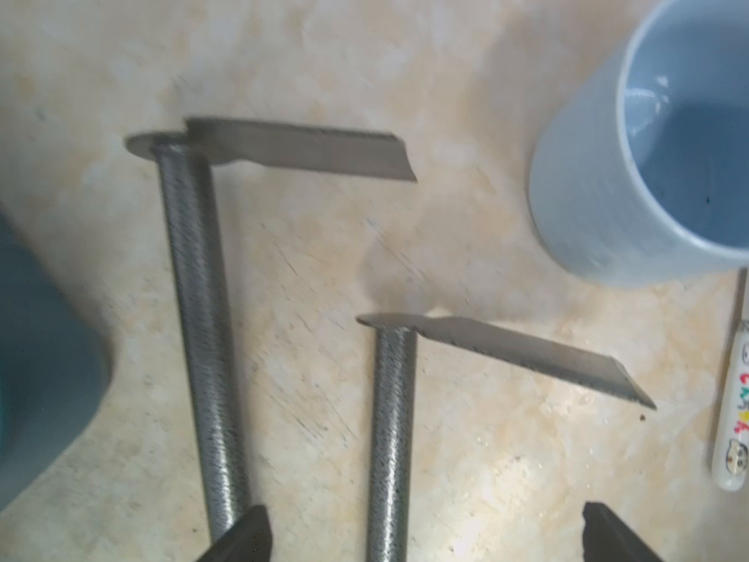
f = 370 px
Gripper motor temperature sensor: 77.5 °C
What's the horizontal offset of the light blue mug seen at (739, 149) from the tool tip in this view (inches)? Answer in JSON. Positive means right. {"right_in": 5.5}
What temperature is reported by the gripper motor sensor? 77.5 °C
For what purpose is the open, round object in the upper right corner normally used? It is normally used for holding drinks or other contents.
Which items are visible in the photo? Two metal tools with angled blades, a light blue cup, a white handle with colourful decorations, and a partly visible blue-grey object
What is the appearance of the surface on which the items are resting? The items are resting on a mottled beige surface.
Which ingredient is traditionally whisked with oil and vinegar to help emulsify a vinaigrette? Mustard
